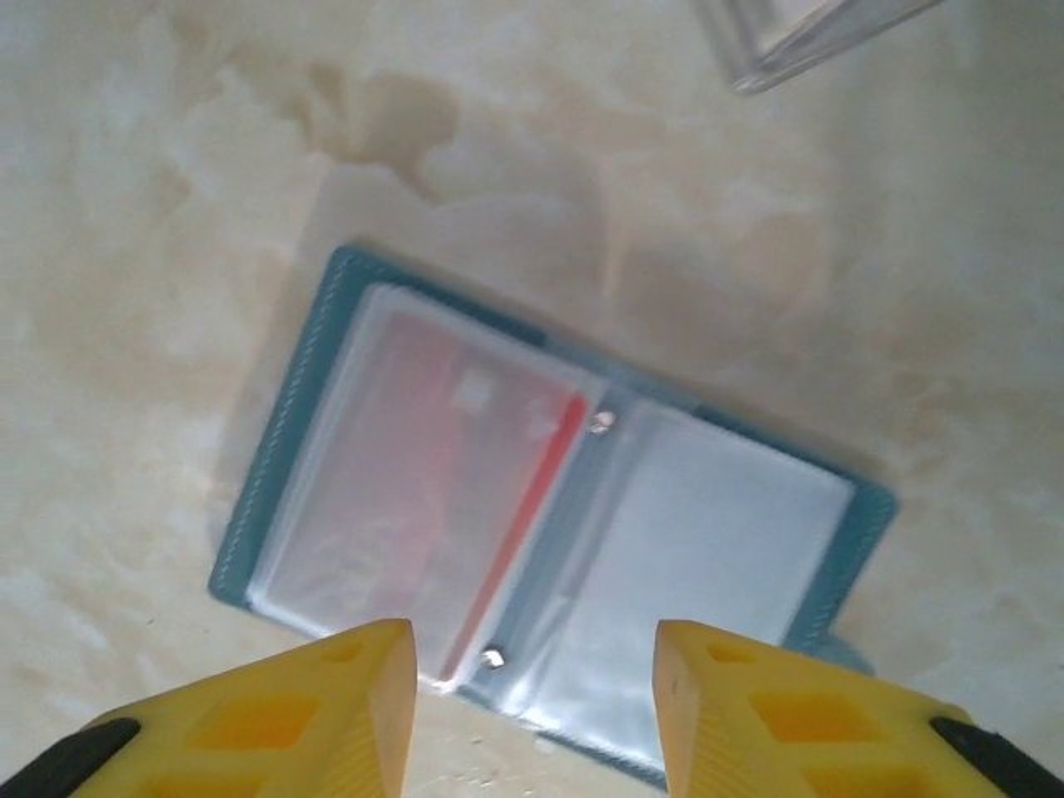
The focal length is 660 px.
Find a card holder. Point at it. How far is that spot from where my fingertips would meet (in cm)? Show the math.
Where the fingertips would meet: pixel (536, 653), depth ≈ 9.3 cm
Card holder: pixel (467, 474), depth ≈ 16.6 cm
Forward = object depth − fingertip depth = 16.6 − 9.3 = 7.3 cm
Right of the fingertips ≈ -1.7 cm
Down from the fingertips ≈ -1.8 cm
Straight-line distance = √(forward² + right² + down²) = √(7.3² + (-1.7)² + (-1.8)²) = 7.7 cm
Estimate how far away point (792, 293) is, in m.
0.17
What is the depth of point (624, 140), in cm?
16.4
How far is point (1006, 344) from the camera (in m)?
0.17
